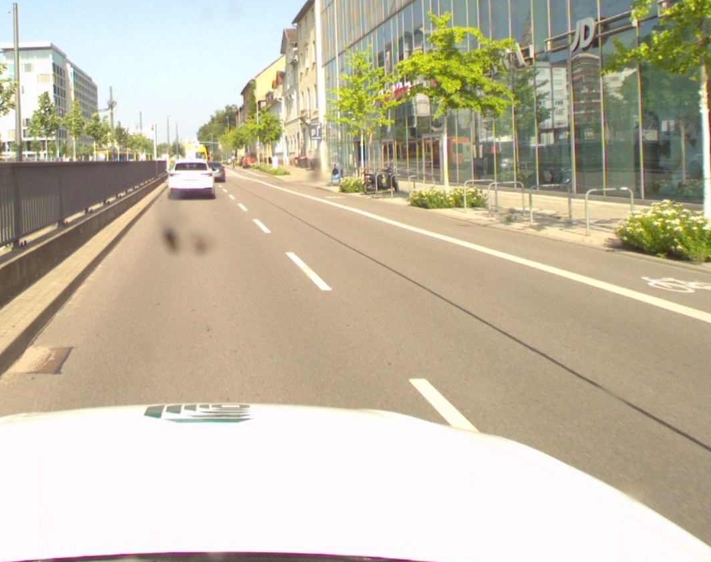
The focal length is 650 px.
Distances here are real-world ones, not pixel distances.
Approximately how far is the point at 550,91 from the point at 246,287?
90.2 ft

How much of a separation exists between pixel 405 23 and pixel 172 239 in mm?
26423

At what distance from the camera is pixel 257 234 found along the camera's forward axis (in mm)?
12821

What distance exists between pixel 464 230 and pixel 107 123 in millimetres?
58173

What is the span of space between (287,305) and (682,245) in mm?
6459

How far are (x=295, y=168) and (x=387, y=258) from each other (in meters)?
54.5

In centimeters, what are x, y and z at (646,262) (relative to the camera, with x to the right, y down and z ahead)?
(388, -36, 1049)

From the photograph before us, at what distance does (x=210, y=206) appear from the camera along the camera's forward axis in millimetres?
20175

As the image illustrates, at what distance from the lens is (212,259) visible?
961 centimetres

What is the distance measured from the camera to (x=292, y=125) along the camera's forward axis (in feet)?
236

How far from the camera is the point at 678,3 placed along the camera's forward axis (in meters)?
9.81

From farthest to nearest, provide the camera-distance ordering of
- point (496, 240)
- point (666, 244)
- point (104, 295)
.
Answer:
point (496, 240)
point (666, 244)
point (104, 295)

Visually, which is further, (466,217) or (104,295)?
(466,217)

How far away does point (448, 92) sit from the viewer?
1925cm

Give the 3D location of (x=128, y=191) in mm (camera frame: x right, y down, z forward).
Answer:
(-7019, -2595, 19061)

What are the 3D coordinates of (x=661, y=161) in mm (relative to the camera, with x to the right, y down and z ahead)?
(15611, -6577, 39002)

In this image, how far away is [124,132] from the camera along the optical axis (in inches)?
2886

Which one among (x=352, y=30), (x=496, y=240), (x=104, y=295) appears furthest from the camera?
(x=352, y=30)

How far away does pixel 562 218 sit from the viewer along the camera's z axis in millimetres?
16363

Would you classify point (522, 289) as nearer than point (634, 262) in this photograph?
Yes

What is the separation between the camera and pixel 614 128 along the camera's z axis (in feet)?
69.8

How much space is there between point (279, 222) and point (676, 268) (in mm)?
8255
